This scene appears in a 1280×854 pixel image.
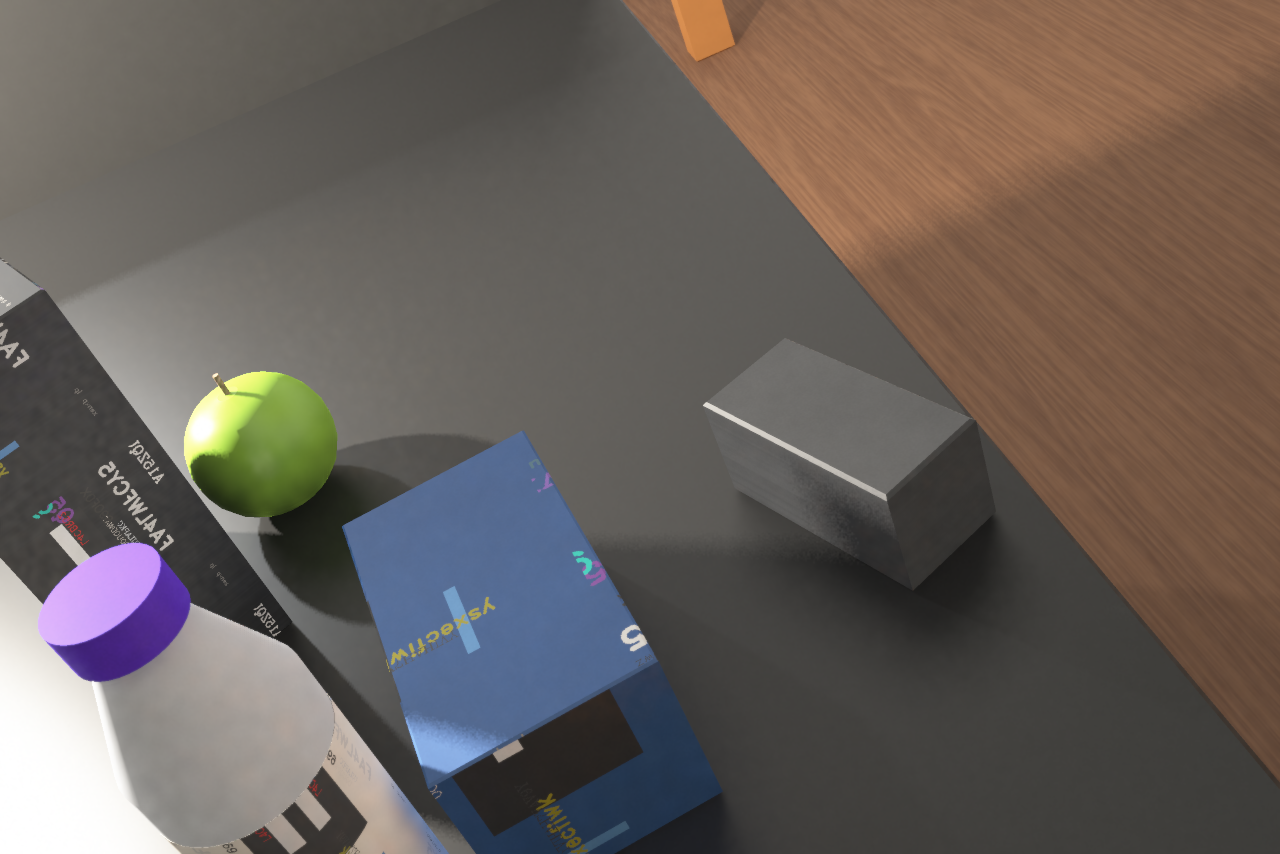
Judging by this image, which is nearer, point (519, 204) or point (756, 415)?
point (756, 415)

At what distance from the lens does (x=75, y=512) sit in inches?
17.53

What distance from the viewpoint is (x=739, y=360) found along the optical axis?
21.65 inches

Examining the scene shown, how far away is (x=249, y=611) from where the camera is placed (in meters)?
0.502

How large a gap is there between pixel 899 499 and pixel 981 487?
0.041m

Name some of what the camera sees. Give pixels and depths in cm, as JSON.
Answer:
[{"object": "block", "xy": [854, 459], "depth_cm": 41.8}]

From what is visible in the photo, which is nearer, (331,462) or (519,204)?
(331,462)

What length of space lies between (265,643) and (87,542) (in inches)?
6.34

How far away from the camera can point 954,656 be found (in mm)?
404

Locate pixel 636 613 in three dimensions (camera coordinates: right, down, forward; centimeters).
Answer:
(-0.1, 6.5, 46.1)

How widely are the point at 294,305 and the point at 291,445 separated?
195mm

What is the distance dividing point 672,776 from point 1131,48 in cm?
186.8

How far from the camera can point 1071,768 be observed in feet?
1.192

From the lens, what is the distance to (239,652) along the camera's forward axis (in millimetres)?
312

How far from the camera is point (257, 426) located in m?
0.536

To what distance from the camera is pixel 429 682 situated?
376 millimetres

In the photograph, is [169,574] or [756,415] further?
[756,415]

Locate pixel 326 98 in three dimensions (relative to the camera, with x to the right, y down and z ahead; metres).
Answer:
(-0.223, -0.233, 0.933)
